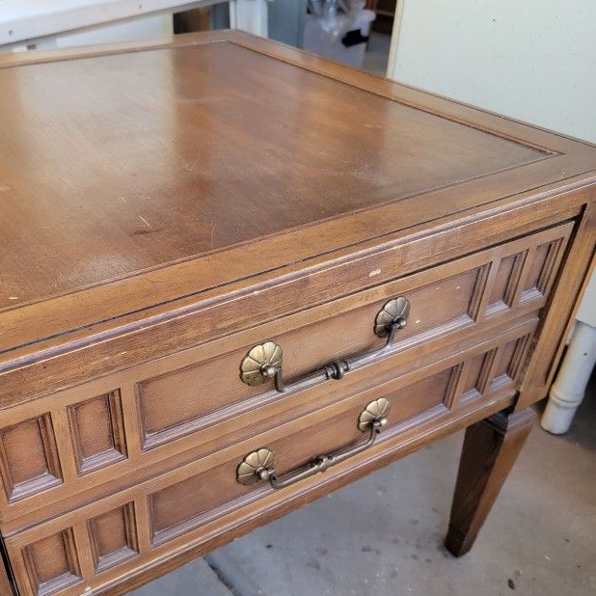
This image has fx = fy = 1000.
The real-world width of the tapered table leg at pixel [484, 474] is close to 54 mm.
